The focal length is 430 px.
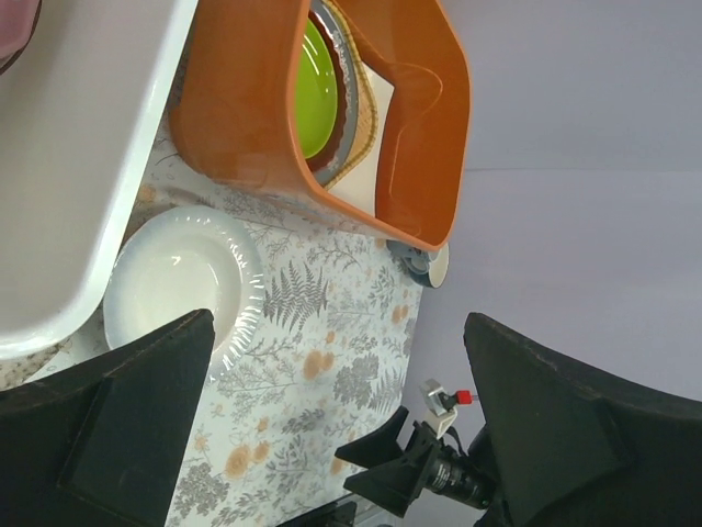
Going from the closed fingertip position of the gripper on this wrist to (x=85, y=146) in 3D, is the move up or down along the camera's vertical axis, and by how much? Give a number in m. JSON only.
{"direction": "up", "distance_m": 0.081}

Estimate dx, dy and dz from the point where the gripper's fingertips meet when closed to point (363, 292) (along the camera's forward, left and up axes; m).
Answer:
(0.608, -0.039, -0.026)

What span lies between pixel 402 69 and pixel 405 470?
21.41 inches

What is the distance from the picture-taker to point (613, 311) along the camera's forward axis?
0.83m

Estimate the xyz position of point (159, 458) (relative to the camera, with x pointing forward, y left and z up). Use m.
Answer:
(0.108, 0.046, -0.048)

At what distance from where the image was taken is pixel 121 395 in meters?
0.09

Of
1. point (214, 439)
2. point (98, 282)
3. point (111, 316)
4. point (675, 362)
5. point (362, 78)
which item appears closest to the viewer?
point (98, 282)

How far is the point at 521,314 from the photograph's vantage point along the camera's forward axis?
0.91 meters

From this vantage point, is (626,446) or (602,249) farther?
(602,249)

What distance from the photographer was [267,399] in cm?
57.1

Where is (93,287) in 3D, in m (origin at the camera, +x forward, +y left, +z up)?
(0.199, 0.116, -0.009)

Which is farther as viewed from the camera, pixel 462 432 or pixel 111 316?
pixel 462 432

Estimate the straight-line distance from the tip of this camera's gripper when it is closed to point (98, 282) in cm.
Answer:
12.5

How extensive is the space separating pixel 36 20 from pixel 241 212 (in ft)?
0.87

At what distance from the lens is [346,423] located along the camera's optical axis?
75.5 centimetres

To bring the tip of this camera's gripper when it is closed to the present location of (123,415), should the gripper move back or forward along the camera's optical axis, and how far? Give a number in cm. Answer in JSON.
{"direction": "back", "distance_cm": 6.0}

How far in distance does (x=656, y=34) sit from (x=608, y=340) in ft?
1.77

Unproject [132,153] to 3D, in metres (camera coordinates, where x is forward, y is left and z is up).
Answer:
(0.208, 0.102, 0.056)

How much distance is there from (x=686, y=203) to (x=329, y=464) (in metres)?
0.82

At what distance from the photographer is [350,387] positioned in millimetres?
756

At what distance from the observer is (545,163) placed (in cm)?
92.5

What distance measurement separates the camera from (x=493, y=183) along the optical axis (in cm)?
100.6

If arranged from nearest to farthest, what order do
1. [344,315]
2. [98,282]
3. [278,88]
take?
[98,282] → [278,88] → [344,315]

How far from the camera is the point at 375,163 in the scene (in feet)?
2.11

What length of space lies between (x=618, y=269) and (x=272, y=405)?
0.71m

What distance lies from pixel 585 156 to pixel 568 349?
1.271 feet

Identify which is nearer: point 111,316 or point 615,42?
point 111,316
